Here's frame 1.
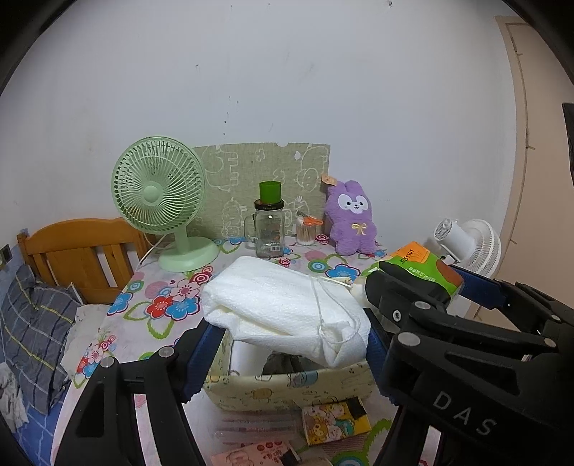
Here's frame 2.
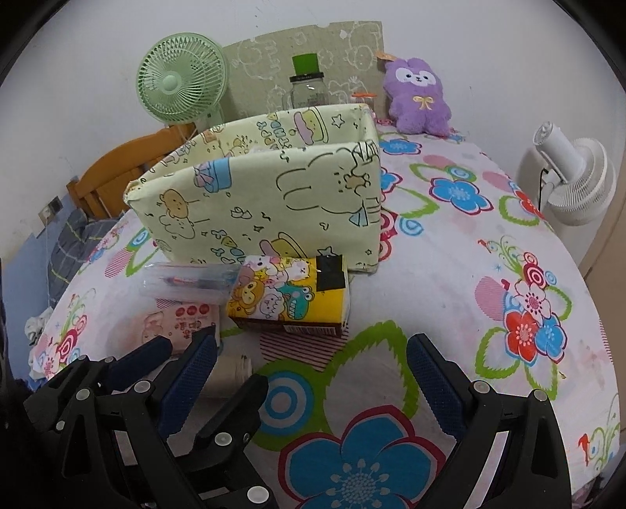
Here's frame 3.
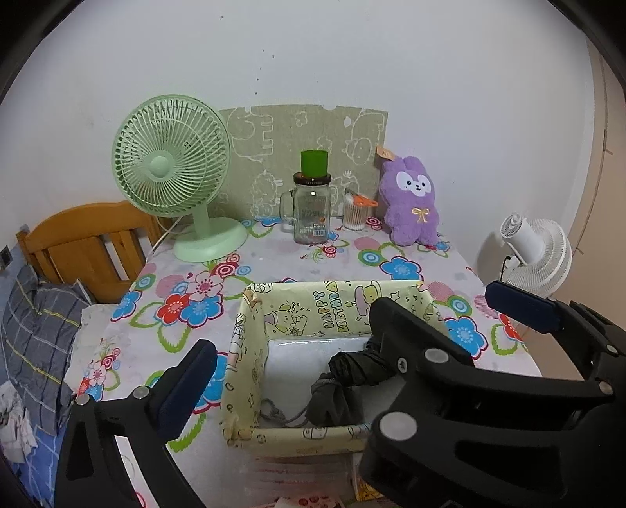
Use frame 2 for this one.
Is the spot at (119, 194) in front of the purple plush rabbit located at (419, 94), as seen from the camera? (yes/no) No
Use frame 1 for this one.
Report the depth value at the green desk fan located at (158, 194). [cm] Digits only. 36.5
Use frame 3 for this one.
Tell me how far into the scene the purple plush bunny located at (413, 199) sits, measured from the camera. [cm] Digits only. 47.4
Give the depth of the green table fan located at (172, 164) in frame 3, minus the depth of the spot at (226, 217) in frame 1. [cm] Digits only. -36.0
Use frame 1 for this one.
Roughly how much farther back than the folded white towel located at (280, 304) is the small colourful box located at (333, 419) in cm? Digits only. 9.7
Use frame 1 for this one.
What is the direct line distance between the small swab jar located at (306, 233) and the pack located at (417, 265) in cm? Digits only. 48.7
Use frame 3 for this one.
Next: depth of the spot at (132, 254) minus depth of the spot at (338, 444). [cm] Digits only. 44.1
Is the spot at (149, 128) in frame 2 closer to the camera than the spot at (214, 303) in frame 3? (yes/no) No
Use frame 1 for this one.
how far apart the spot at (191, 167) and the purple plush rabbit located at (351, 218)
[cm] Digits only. 41.0
